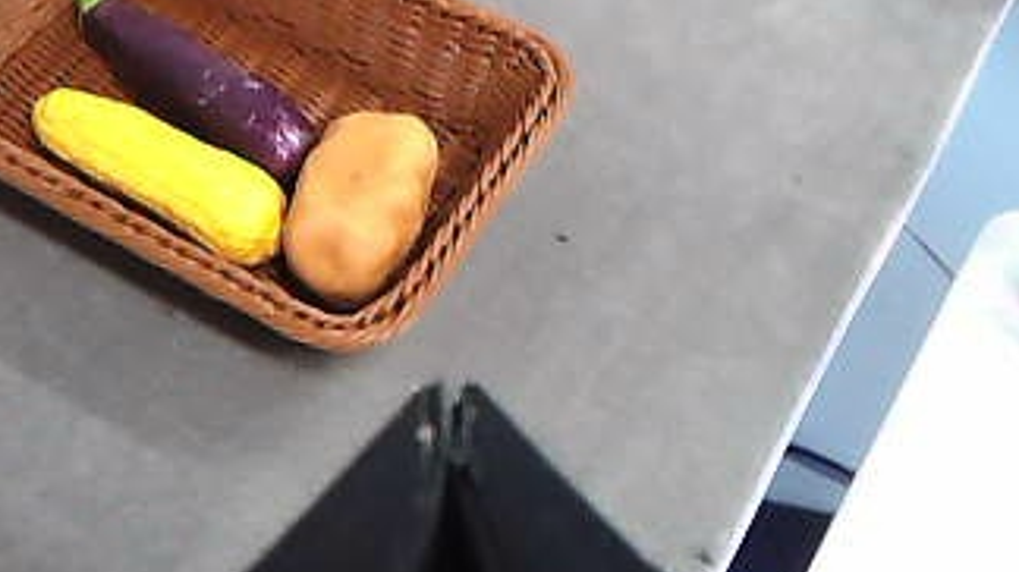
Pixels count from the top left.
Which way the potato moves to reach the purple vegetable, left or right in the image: left.
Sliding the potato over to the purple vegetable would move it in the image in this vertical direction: up.
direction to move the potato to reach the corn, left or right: left
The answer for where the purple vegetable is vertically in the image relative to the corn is up.
